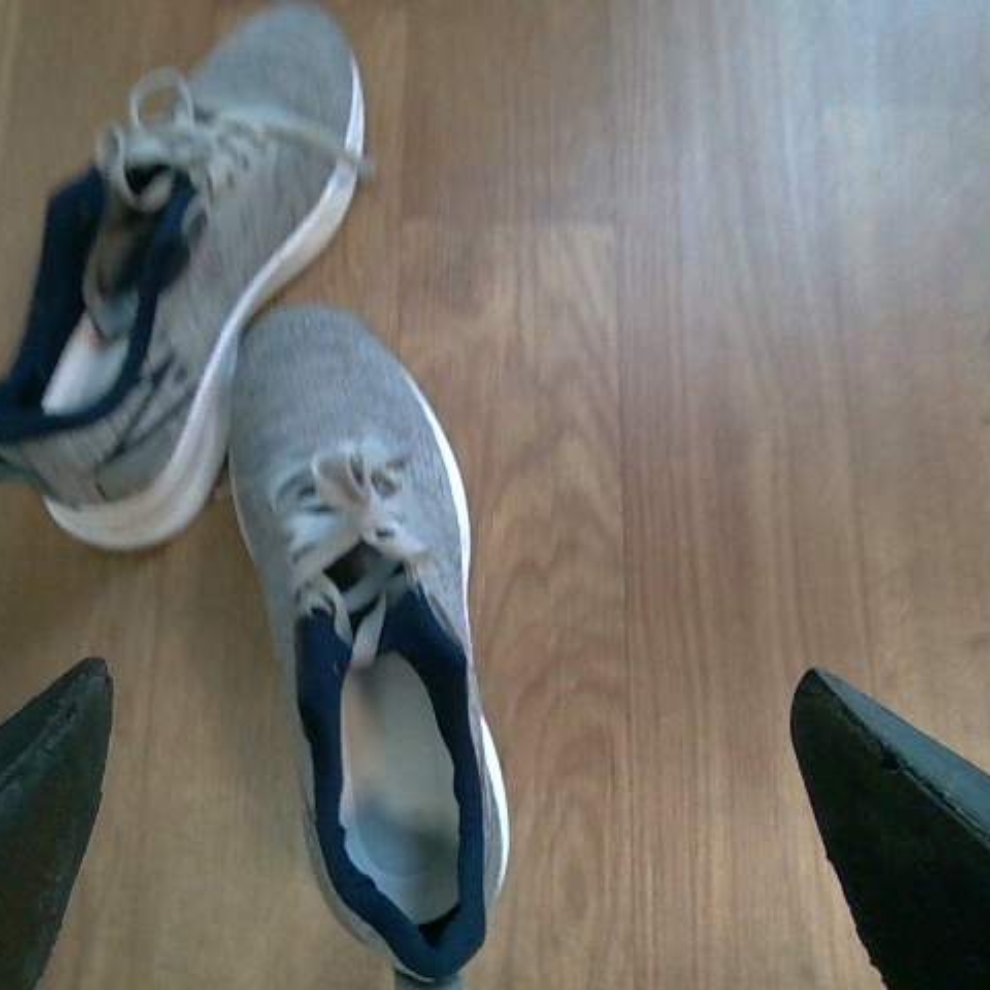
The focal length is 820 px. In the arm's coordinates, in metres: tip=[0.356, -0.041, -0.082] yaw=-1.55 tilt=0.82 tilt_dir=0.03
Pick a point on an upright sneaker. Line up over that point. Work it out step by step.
Upright sneaker: pixel (366, 619)
Spot straight below the gripper: (412, 728)
Offset right in the picture: about -0.015 m
Offset up in the picture: about 0.034 m
Picture right, in the arm's axes = (cos(yaw), sin(yaw)) = (cos(-1.55), sin(-1.55)) = (0.021, -1.000)
Picture up, in the arm's axes = (-sin(yaw), cos(yaw)) = (1.000, 0.021)
Move = offset right * picture right + offset up * picture up = -0.015 * (0.021, -1.000) + 0.034 * (1.000, 0.021) = (0.034, 0.016) m
New position = tip + move = (0.356, -0.041) + (0.034, 0.016) = (0.390, -0.025) m
Length of the move = sqrt(0.034^2 + 0.016^2) = 0.038 m
Lined up before the move (within 0.02 m)? 0.038 >= 0.02, so no
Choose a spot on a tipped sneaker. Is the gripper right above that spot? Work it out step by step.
Tipped sneaker: pixel (190, 289)
Spot straight below the gripper: (412, 728)
Offset right in the picture: about -0.091 m
Offset up in the picture: about 0.175 m
Picture right, in the arm's axes = (cos(yaw), sin(yaw)) = (cos(-1.55), sin(-1.55)) = (0.021, -1.000)
Picture up, in the arm's axes = (-sin(yaw), cos(yaw)) = (1.000, 0.021)
Move = offset right * picture right + offset up * picture up = -0.091 * (0.021, -1.000) + 0.175 * (1.000, 0.021) = (0.173, 0.095) m
New position = tip + move = (0.356, -0.041) + (0.173, 0.095) = (0.529, 0.054) m
Length of the move = sqrt(0.173^2 + 0.095^2) = 0.197 m
Lined up (within 0.02 m)? 0.197 >= 0.02, so no
